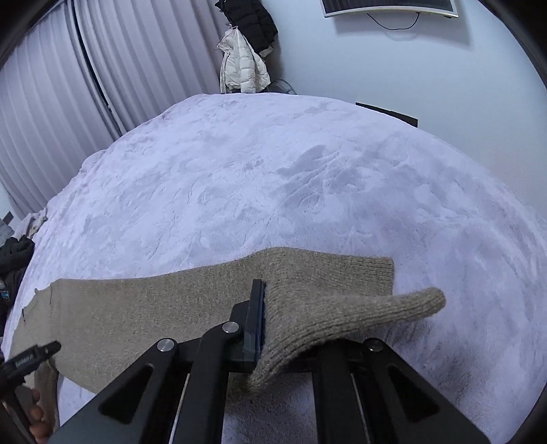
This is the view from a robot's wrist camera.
The point at (192, 163) appears at a camera distance of 31cm.
Of the point at (278, 351) and the point at (192, 175), the more distant from the viewpoint is the point at (192, 175).
Along the camera's viewing axis, the point at (399, 209) is 13cm out.
